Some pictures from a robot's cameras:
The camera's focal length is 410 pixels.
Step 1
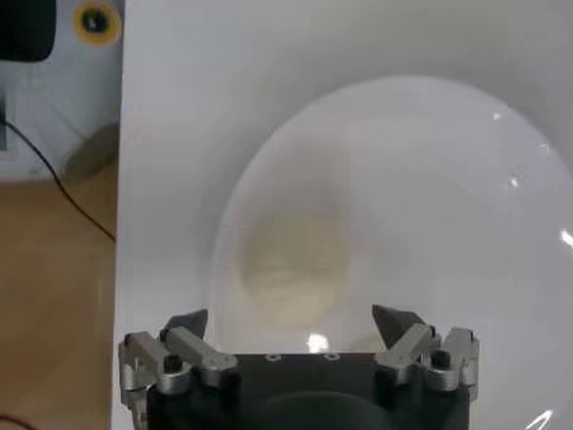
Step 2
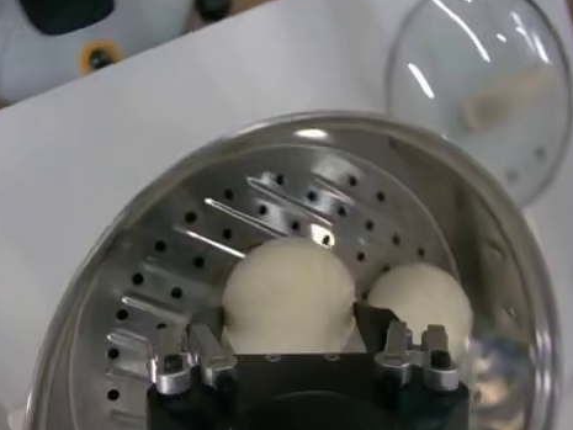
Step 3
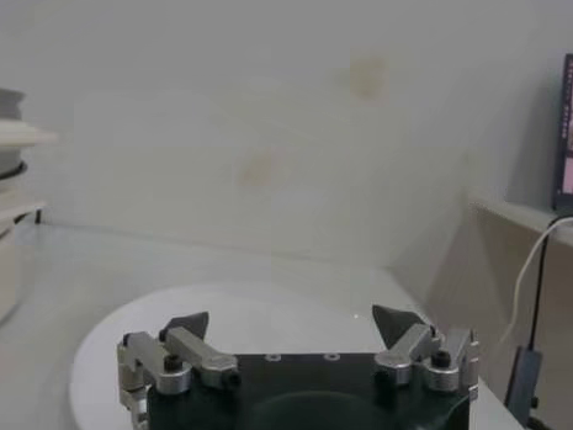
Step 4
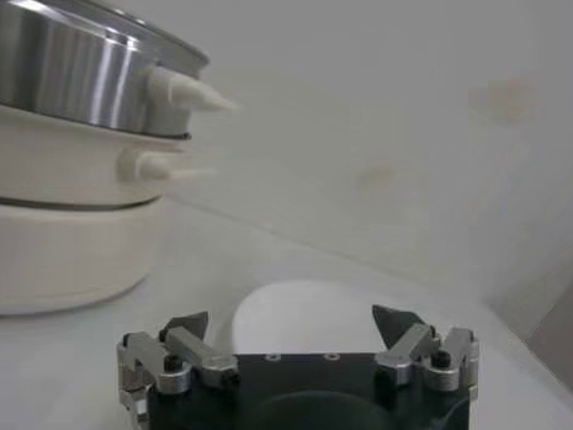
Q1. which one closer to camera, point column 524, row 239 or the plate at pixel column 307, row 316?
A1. The plate at pixel column 307, row 316, by the look of it.

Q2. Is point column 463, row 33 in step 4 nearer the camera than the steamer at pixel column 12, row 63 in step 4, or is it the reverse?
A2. The steamer at pixel column 12, row 63 in step 4 is the nearer one.

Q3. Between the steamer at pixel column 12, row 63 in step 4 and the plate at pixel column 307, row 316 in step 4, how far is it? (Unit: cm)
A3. Straight line: 32.4 centimetres.

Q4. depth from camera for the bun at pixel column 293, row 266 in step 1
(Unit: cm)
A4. I'd estimate 30.3 centimetres.

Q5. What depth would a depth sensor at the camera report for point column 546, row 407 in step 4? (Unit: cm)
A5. It's 37.2 centimetres away.

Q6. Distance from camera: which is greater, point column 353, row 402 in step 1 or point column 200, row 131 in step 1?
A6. Point column 200, row 131 in step 1 is farther.

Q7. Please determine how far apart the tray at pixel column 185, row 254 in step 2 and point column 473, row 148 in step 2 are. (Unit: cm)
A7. ~40.5 centimetres

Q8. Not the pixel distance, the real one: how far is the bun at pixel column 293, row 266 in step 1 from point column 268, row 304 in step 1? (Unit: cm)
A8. Looks like 3.4 centimetres.

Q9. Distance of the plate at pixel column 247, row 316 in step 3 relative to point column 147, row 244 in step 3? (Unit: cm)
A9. Estimated: 27.5 centimetres.

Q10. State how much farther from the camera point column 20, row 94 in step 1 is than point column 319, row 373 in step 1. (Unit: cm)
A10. I'd say 61.6 centimetres.

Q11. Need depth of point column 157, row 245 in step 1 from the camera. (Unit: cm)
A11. It's roughly 29.9 centimetres from the lens.

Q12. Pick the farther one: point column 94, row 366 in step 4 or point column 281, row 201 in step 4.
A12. Point column 281, row 201 in step 4 is further away.

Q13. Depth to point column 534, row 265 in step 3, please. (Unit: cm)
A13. I'd say 68.2 centimetres.

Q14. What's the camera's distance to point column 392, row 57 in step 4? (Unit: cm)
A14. Point column 392, row 57 in step 4 sits about 64.1 centimetres away.

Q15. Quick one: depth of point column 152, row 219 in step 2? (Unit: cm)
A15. Depth: 23.7 centimetres.

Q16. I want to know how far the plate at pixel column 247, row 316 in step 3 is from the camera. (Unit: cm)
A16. Close to 46.9 centimetres.

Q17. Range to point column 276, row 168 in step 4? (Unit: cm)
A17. I'd estimate 68.3 centimetres.

